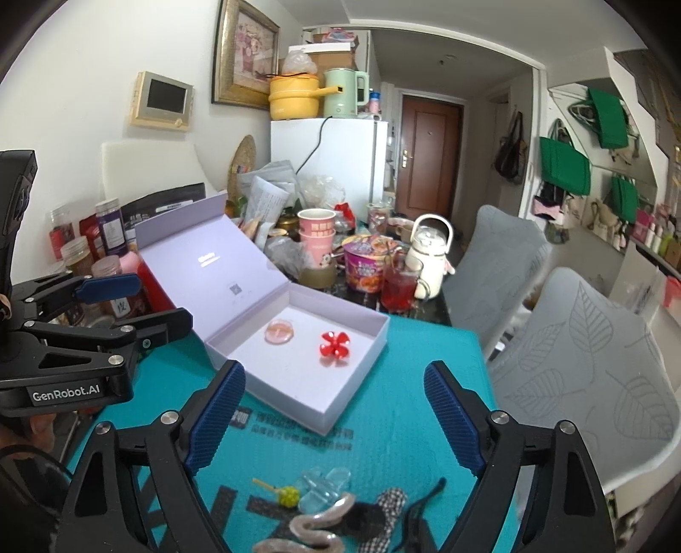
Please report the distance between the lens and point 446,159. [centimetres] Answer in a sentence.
The scene depth at point 446,159 is 325.0 cm.
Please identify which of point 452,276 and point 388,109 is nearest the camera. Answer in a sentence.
Comparing point 452,276 with point 388,109, the nearer to the camera is point 452,276.
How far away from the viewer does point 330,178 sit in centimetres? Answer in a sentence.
From the viewpoint of this photo, point 330,178 is 79.9 cm away.
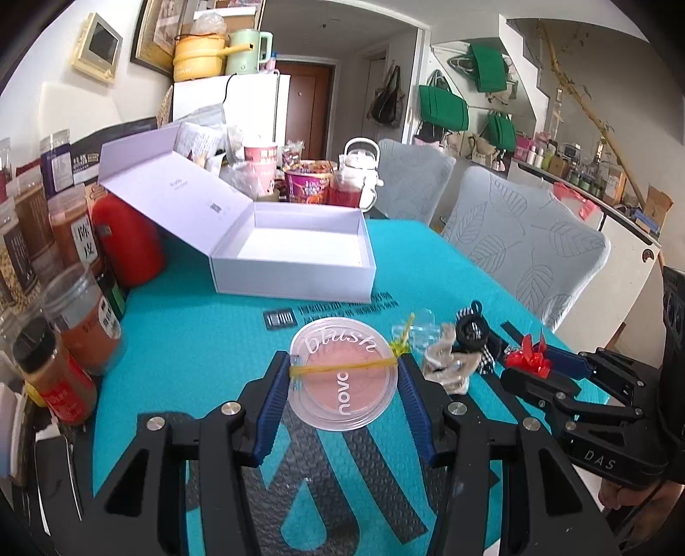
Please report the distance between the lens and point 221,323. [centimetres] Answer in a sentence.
The scene depth at point 221,323 is 30.2 cm.
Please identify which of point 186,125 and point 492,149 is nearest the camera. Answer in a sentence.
Comparing point 186,125 with point 492,149, the nearer to the camera is point 186,125.
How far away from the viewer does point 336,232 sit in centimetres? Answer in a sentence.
From the viewpoint of this photo, point 336,232 is 53.2 cm away.
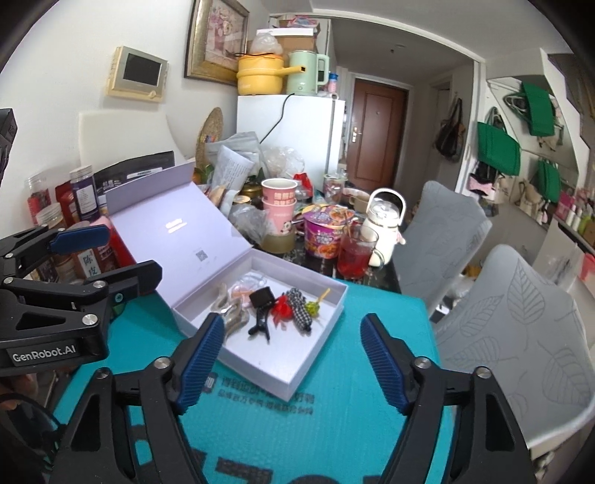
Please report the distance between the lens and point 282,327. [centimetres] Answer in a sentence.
The scene depth at point 282,327 is 38.7 cm.
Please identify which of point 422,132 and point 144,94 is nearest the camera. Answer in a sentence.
Comparing point 422,132 with point 144,94, the nearer to the camera is point 144,94.
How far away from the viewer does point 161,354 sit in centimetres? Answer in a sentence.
From the viewpoint of this photo, point 161,354 is 31.1 cm away.
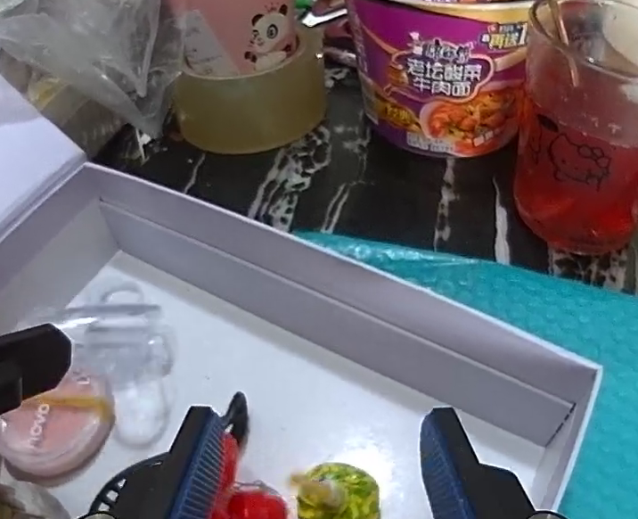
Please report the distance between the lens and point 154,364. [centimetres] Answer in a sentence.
The scene depth at point 154,364 is 21.8 cm.
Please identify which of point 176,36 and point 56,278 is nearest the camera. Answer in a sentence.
Comparing point 176,36 with point 56,278, the nearer to the camera is point 56,278.
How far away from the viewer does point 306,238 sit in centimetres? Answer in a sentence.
From the viewpoint of this photo, point 306,238 is 27.3 cm away.
